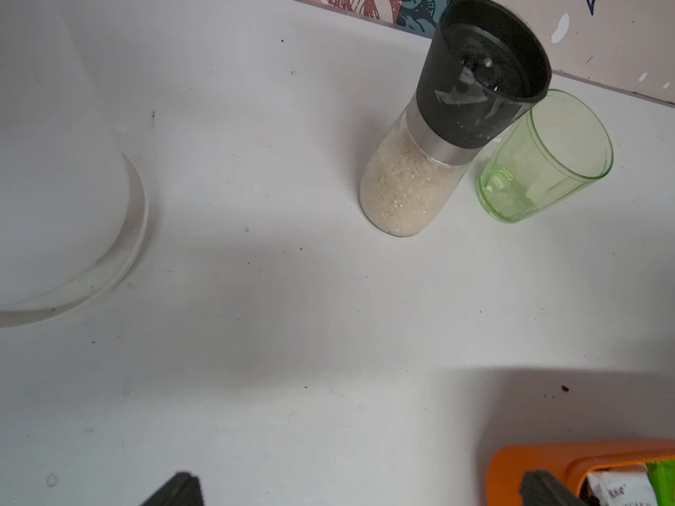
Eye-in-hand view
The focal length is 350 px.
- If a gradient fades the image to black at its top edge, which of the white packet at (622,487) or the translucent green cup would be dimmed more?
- The translucent green cup.
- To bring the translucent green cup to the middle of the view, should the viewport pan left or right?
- Right.
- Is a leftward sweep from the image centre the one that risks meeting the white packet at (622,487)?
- No.
